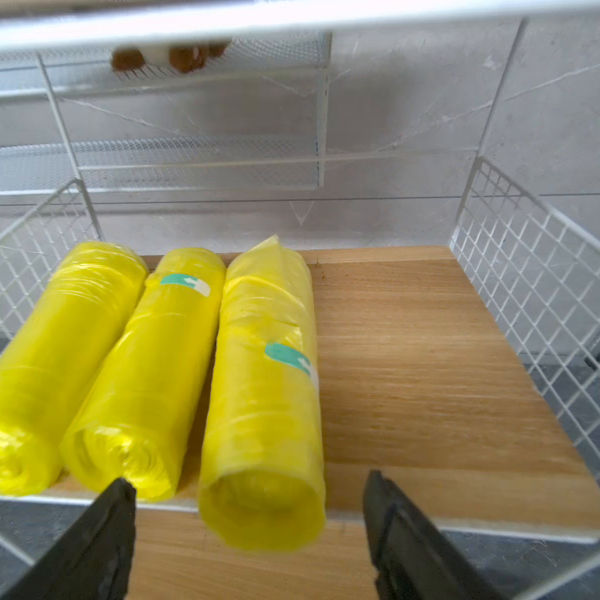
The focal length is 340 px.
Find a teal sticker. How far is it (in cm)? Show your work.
Pixel: (192, 282)
Endpoints: (164, 276), (210, 289)
Size in the image = √((210 - 164)² + (289 - 276)²) = 48 px
Physical size ≈ 2.7 cm
Depth = focal length · physical size / size in the image = 340 · 2.7 / 48 = 19.1 cm
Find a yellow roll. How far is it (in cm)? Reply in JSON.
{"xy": [2, 438], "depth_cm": 12.8}
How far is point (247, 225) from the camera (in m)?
0.441
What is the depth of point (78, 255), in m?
0.208
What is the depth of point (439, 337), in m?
0.200
